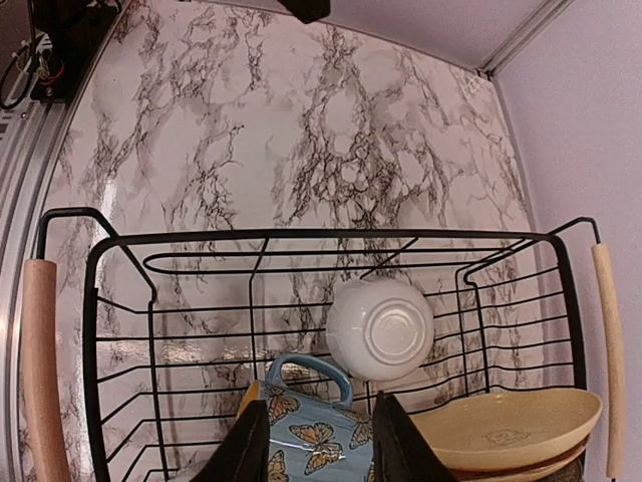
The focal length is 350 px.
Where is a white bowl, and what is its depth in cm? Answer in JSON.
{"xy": [379, 328], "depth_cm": 29.8}
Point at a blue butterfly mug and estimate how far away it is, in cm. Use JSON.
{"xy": [319, 439], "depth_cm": 23.0}
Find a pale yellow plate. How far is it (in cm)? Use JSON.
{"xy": [494, 432], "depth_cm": 27.2}
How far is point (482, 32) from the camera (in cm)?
57.9
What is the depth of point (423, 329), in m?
0.307
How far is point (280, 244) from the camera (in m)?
0.378
